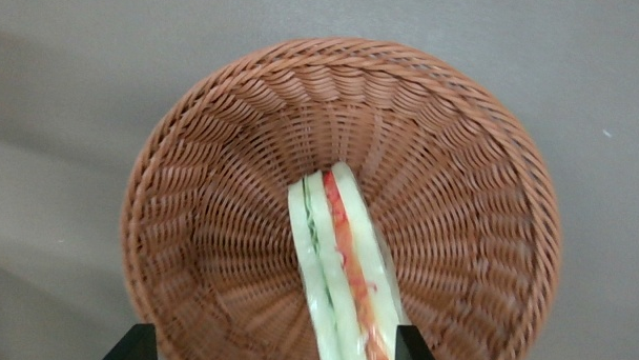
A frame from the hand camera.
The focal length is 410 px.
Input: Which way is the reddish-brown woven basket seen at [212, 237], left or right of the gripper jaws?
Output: left
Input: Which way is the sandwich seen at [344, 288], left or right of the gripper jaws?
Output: right
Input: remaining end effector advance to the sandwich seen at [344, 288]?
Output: about 7.3 cm
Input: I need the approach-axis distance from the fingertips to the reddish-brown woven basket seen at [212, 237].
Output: about 15.9 cm
